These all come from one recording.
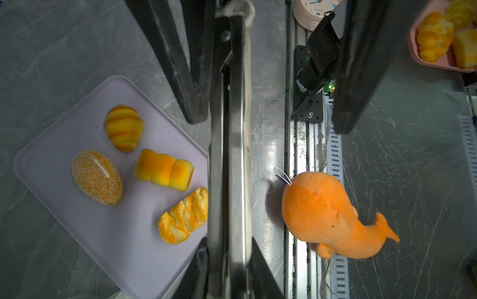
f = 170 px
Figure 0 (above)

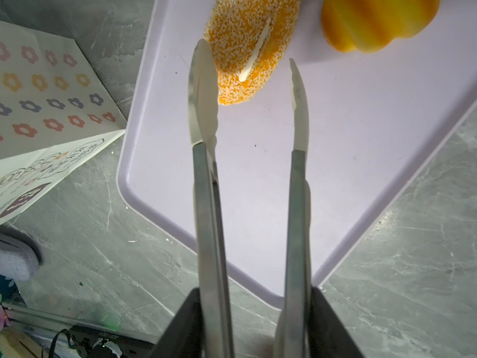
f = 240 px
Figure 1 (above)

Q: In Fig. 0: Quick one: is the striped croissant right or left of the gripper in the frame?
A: left
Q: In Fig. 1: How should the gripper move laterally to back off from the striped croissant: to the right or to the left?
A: left
